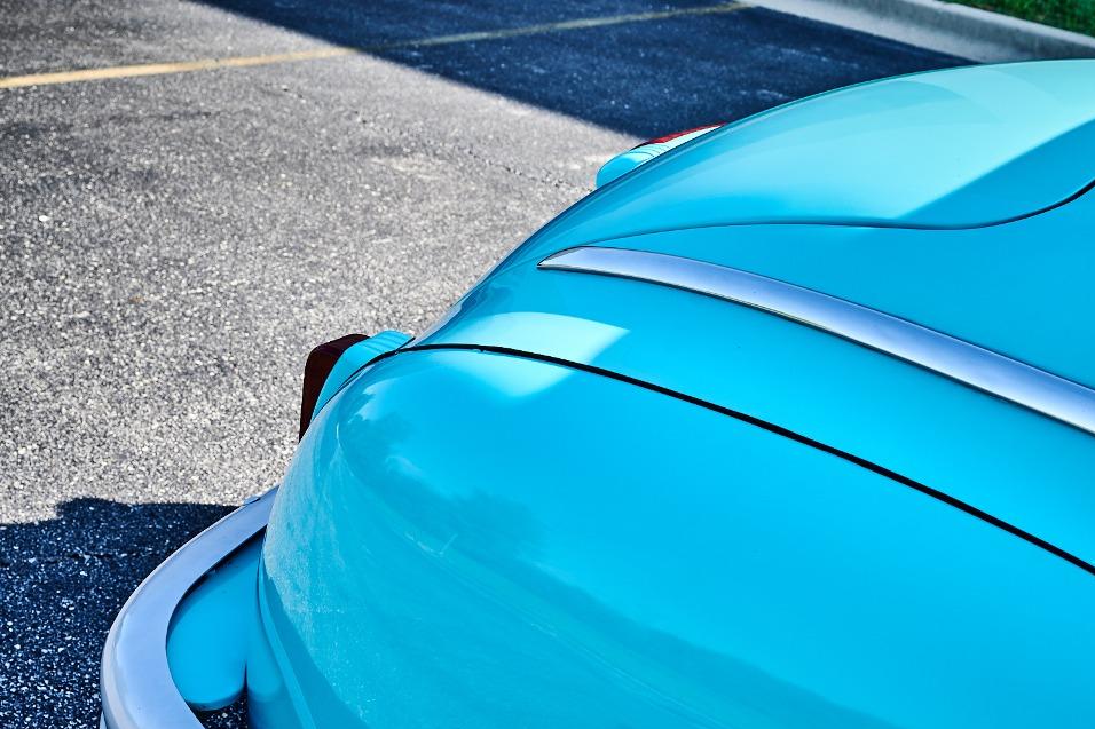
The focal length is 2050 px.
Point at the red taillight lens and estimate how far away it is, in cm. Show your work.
Pixel: (321, 372)
Edge pixels: (299, 434), (341, 335)
Apparent size = √((341 − 299)² + (434 − 335)²) = 108 px
Physical size ≈ 12.0 cm
Depth = focal length × physical size / apparent size = 2050 × 12.0 / 108 = 227.8 cm
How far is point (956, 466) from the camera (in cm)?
170.8
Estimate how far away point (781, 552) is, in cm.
169.2
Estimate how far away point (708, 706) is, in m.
1.669
